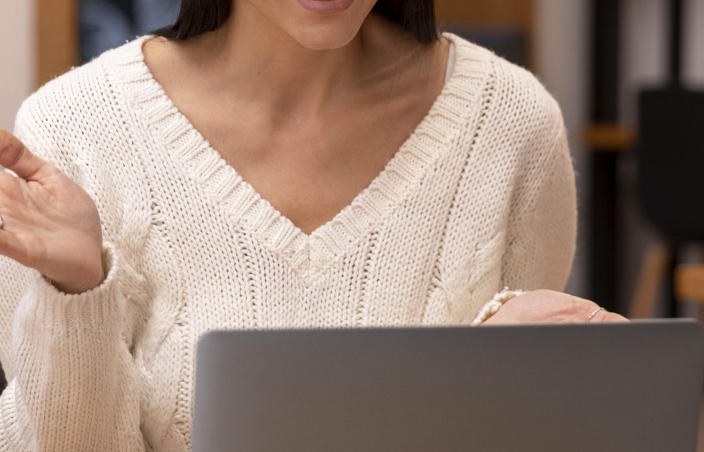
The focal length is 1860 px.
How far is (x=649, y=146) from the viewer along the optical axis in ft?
17.3

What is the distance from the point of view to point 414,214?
1714mm

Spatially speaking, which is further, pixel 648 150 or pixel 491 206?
pixel 648 150

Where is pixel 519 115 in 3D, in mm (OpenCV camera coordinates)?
(163, -108, 1805)

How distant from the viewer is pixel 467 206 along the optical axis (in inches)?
68.7

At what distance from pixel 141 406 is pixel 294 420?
0.59 metres

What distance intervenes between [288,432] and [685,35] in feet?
17.5

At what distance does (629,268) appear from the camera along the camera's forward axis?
637cm

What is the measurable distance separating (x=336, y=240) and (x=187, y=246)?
5.2 inches

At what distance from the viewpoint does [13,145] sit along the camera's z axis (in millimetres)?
1350

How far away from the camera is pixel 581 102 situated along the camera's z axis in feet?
20.8

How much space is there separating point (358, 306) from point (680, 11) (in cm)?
472

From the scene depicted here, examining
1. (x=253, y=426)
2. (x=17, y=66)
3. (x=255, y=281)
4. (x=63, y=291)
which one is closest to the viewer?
(x=253, y=426)

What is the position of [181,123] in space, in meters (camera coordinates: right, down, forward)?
(-0.15, -0.09, 1.70)

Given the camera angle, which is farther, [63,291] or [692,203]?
[692,203]

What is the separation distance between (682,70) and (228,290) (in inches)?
188

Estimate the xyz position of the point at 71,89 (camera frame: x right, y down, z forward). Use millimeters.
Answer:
(-254, -124, 1711)

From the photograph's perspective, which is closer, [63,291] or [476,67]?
[63,291]

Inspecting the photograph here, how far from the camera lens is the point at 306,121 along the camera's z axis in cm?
173

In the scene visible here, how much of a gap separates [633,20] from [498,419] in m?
5.37

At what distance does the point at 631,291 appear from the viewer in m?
6.35

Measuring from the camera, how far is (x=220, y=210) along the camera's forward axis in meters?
1.67

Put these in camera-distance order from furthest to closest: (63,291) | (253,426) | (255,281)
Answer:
(255,281)
(63,291)
(253,426)
